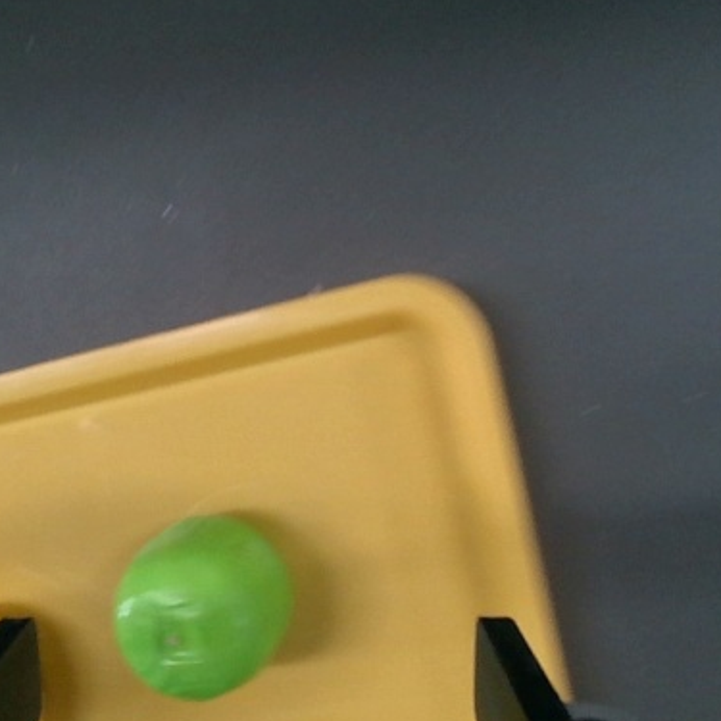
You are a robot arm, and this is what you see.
**Where would you grab the apple at pixel (206, 608), its right or left side, to pull it out toward the nearest side edge of the image?**
Left.

**If the camera swivels sideways, in which direction, left or right, is the apple at pixel (206, 608) lost before it is ever centred?**
Right.

**Say someone nudges the tray at pixel (248, 400) straight away from the middle of the picture. Would it slide left or right?**
Left.

